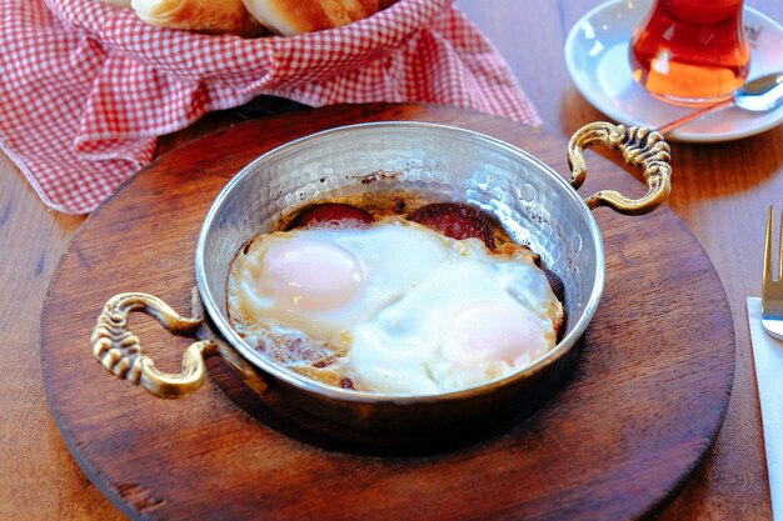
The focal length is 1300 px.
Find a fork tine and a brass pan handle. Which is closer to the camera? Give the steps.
Fork tine: pixel (768, 250), depth ≈ 55.3 cm
Brass pan handle: pixel (141, 365), depth ≈ 43.1 cm
Compare the depths: 43.1 < 55.3
Answer: brass pan handle
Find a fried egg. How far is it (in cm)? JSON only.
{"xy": [392, 307], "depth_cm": 52.1}
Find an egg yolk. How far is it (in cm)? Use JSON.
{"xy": [312, 274], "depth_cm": 52.6}
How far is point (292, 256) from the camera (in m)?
0.535
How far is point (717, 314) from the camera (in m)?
0.527
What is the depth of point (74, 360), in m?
0.509
